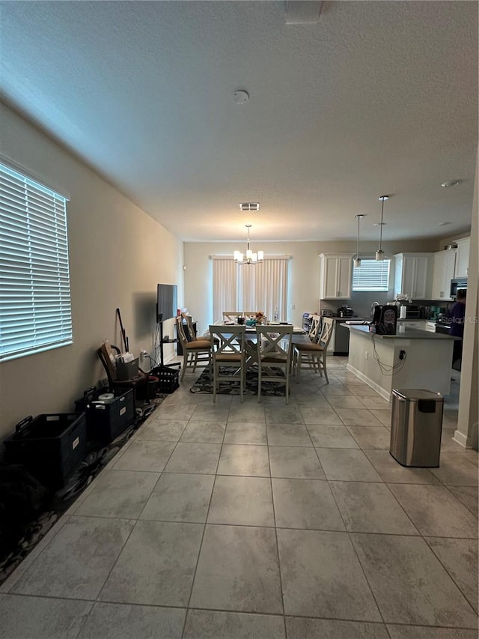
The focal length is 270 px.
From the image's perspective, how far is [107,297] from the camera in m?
3.28

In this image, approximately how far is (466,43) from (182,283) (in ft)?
19.9

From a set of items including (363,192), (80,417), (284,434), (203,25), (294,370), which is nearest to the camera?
(203,25)

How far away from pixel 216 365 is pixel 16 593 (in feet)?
8.03

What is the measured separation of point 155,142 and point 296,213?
258cm

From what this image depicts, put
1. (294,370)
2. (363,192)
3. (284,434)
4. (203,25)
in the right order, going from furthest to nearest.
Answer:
(294,370) → (363,192) → (284,434) → (203,25)

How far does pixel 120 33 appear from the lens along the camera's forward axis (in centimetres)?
137

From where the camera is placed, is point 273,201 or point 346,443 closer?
point 346,443

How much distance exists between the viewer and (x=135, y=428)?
2.81m

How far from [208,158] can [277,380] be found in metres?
2.57

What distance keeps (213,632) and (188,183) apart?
3532 millimetres

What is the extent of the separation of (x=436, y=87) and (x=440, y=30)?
0.41 meters

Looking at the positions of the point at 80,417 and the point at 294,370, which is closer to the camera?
the point at 80,417

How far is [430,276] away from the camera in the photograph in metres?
6.14

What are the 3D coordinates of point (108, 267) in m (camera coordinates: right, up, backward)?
(-1.58, 0.62, -3.29)

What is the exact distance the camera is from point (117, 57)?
1.50 meters

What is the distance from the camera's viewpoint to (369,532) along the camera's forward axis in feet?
5.20

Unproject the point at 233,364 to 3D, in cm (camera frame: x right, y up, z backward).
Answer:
(-8, -59, -359)

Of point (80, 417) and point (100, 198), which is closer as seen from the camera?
point (80, 417)

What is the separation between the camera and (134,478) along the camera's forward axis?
204cm

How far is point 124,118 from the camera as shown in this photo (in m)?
2.02

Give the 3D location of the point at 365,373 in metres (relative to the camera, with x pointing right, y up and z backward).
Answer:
(2.00, -0.85, -4.32)

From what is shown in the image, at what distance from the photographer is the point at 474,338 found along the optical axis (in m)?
2.44
